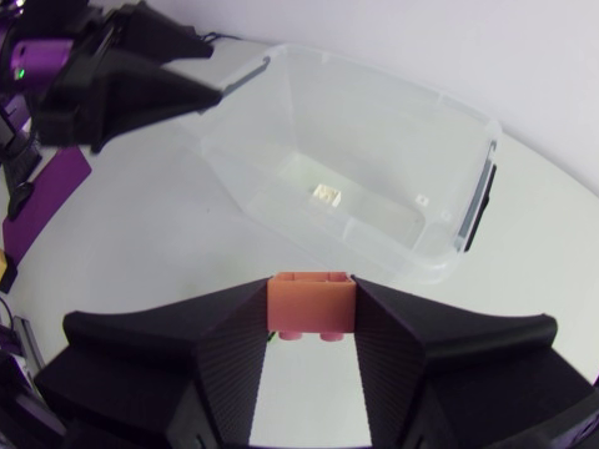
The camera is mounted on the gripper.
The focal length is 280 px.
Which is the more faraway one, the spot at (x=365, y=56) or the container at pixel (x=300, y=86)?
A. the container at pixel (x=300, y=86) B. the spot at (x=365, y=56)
B.
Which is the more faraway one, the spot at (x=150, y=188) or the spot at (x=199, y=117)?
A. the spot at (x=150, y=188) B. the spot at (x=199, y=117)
A.
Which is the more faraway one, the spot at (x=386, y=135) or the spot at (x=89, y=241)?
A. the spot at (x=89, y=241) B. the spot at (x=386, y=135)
A.
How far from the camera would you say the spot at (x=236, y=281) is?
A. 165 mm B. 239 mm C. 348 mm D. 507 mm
C.
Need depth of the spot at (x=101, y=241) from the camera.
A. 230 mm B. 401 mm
B.
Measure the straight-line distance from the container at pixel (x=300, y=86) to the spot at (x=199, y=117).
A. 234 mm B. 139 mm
B.
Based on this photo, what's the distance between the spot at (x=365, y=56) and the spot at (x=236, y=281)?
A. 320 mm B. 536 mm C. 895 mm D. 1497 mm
B.
